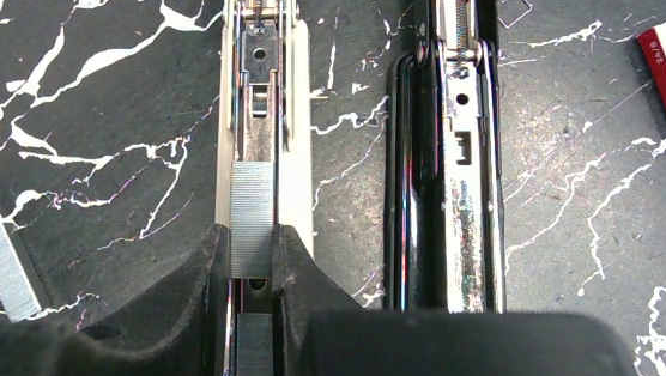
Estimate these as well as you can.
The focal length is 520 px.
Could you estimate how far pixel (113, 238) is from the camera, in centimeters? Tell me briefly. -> Estimated at 18.6 cm.
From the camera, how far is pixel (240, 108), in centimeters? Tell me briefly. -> Estimated at 16.6 cm.
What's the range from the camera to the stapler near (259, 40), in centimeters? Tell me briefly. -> Looks like 16.8 cm.
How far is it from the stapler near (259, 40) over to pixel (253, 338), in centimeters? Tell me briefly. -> Around 9.4 cm.
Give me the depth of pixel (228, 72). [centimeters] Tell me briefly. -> Its depth is about 17.1 cm.
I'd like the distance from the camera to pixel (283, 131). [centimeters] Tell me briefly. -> The depth is 16.8 cm.
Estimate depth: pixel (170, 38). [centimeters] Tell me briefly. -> Depth: 19.4 cm.
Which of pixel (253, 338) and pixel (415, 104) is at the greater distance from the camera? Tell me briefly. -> Pixel (415, 104) is farther.
